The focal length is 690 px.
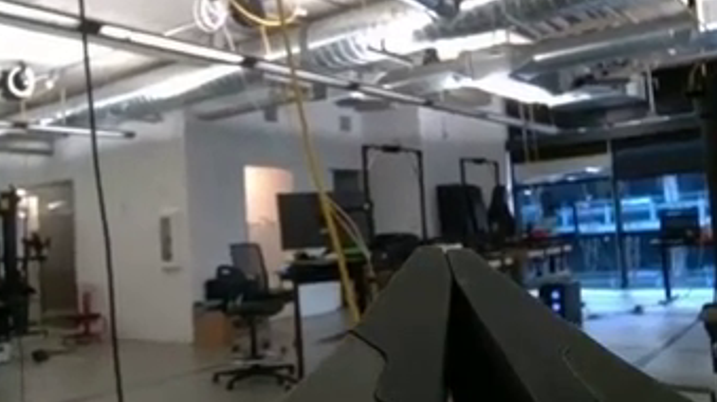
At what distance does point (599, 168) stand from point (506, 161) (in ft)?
2.30

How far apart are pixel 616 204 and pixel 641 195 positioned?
19.8cm

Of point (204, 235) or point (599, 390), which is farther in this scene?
point (204, 235)

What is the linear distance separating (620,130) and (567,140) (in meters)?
0.41

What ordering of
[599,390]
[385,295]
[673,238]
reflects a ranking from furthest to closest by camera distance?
[673,238], [385,295], [599,390]

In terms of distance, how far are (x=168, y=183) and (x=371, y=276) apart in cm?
228.9

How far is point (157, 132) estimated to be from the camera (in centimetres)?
597.5

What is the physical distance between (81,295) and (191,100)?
1.82 metres

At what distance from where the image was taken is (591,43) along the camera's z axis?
4.81m

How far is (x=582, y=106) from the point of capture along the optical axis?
524.9 centimetres

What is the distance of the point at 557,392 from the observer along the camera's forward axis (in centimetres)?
6.3

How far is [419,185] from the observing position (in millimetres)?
5256

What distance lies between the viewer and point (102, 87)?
5680 mm

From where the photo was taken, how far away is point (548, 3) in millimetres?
4262

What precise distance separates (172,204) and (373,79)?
2.04m

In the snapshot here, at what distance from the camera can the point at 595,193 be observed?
5161 mm

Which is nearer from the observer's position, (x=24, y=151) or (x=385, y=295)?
(x=385, y=295)

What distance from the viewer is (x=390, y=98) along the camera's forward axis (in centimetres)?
533.4

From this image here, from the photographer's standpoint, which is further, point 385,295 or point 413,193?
point 413,193

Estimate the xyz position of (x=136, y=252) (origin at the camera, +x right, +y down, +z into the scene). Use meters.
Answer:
(-1.907, 0.439, 5.962)

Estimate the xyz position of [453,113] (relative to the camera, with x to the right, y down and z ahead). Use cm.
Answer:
(74.6, -69.0, 532.6)

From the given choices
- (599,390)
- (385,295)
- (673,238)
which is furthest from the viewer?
(673,238)

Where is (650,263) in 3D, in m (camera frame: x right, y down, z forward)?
(2.180, 0.463, 5.076)
